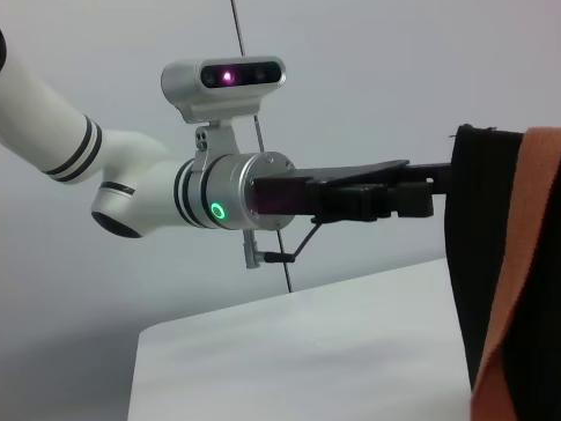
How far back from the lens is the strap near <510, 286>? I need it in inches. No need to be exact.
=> 12 inches.
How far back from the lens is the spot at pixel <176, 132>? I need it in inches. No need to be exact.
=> 33 inches.
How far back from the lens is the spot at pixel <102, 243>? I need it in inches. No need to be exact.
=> 33 inches.
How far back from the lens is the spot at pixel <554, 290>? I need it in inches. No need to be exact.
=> 12 inches.
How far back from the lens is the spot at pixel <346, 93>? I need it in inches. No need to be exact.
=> 34 inches.
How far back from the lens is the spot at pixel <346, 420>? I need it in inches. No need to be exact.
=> 20 inches.
